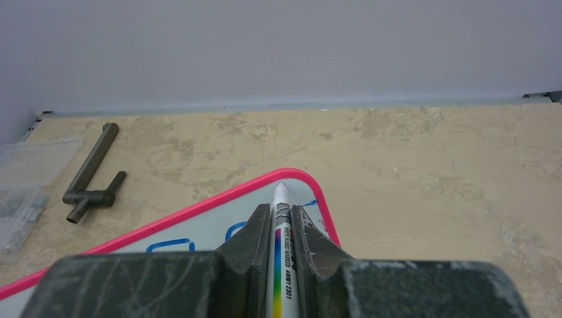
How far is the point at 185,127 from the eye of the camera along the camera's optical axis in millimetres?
603

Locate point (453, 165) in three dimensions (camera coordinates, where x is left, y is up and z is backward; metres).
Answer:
(-0.264, -0.004, -0.450)

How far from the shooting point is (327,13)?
0.46 metres

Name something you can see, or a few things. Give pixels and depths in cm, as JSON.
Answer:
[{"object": "board", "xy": [205, 228], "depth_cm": 18.4}, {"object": "white marker", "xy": [285, 251], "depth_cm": 10.4}]

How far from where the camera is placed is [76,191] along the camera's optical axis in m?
0.51

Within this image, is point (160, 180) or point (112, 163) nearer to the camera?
point (160, 180)

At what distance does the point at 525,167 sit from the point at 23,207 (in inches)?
32.77

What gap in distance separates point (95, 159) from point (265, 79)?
373mm

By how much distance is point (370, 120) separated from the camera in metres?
0.53

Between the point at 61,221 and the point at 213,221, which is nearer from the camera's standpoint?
the point at 213,221

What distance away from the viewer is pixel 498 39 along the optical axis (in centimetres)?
45.6

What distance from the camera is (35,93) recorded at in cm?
69.2

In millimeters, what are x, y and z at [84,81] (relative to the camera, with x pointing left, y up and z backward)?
(456, 183, -642)

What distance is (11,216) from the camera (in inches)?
19.34

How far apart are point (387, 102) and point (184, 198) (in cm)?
41.9

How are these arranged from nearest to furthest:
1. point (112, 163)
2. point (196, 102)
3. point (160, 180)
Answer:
point (160, 180)
point (112, 163)
point (196, 102)

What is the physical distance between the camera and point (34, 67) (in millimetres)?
627

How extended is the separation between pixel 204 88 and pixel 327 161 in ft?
1.03
